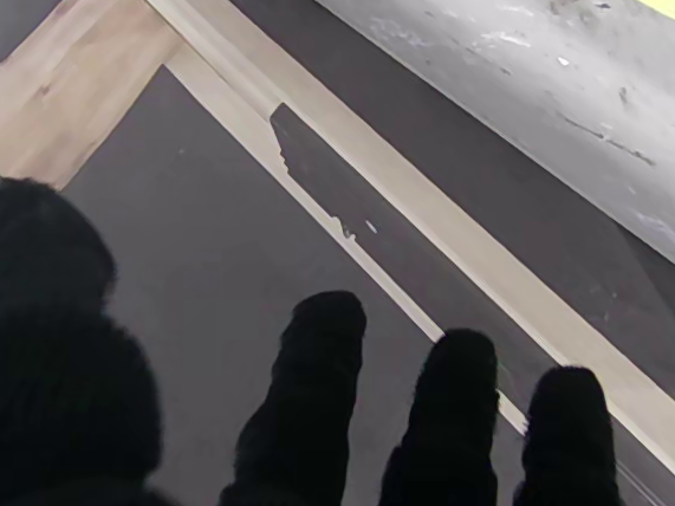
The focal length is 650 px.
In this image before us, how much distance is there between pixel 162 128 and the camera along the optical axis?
59.9 cm

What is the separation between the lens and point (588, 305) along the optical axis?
0.490 m

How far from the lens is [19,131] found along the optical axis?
2.079 ft

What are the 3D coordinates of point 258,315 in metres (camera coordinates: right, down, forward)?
(-0.065, 0.051, 0.535)

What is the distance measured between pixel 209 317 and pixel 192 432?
95mm

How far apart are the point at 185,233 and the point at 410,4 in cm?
29.9

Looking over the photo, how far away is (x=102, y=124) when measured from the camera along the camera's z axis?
24.12 inches

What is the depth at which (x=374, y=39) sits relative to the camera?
47.6 cm

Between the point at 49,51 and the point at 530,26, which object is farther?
the point at 49,51

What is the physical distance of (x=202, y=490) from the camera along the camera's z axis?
0.510 metres

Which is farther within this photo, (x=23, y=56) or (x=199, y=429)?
(x=23, y=56)

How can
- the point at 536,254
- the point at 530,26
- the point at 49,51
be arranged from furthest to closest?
the point at 49,51
the point at 536,254
the point at 530,26

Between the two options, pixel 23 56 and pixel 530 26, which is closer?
pixel 530 26

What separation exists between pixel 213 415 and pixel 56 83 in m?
0.364

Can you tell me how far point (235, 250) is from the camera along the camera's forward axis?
55.7 cm

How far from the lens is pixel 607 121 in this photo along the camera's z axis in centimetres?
30.2

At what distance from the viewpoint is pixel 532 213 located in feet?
1.630

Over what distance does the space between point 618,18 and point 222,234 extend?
0.395 meters

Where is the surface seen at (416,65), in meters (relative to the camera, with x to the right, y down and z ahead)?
(0.055, -0.130, 0.449)

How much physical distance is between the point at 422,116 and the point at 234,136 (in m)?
0.177

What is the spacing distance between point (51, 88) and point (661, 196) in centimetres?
55.9

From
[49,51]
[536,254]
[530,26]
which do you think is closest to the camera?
[530,26]

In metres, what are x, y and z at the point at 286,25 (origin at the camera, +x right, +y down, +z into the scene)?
(-0.044, -0.195, 0.557)
